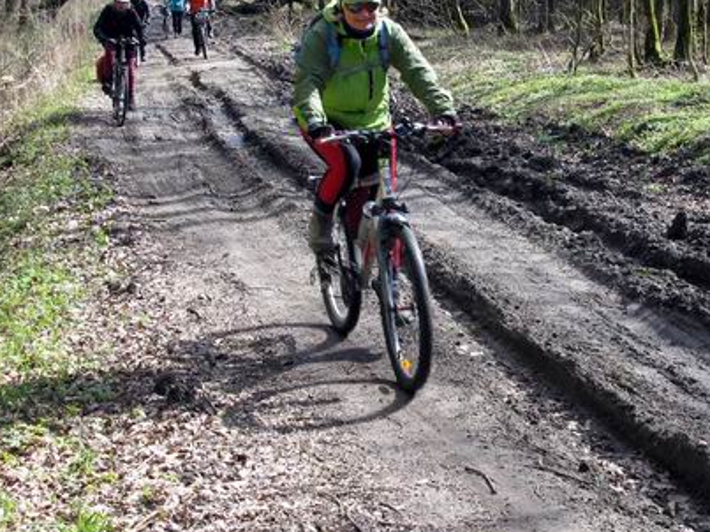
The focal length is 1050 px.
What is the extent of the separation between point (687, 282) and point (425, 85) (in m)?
2.84

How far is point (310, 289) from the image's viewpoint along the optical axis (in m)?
8.58

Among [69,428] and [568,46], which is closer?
[69,428]

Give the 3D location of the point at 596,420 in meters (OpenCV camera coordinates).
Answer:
(1.33, 0.84, 5.78)

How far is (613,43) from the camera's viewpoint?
31208 mm

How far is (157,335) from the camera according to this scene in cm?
764

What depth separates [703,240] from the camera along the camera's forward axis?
8816 mm

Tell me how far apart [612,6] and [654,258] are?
100 feet

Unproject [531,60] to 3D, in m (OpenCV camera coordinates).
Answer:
(4.43, -5.17, 25.96)

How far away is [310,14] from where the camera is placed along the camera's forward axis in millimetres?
39950

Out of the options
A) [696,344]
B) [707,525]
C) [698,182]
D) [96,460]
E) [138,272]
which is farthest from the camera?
[698,182]

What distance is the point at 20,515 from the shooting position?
5.03m

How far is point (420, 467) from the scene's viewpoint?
5.36 meters

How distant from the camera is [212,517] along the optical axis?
501 centimetres

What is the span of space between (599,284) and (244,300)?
2784 millimetres

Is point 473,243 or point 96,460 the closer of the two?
point 96,460

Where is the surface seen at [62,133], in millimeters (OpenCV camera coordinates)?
(-4595, -2113, 16807)

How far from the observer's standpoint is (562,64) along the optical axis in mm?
24979

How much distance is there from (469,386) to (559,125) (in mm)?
9943

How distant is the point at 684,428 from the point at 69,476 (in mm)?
3124

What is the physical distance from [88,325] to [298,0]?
3606 cm

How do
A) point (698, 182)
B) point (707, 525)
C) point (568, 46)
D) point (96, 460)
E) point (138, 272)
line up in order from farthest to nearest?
1. point (568, 46)
2. point (698, 182)
3. point (138, 272)
4. point (96, 460)
5. point (707, 525)

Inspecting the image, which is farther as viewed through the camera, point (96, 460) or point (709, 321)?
point (709, 321)
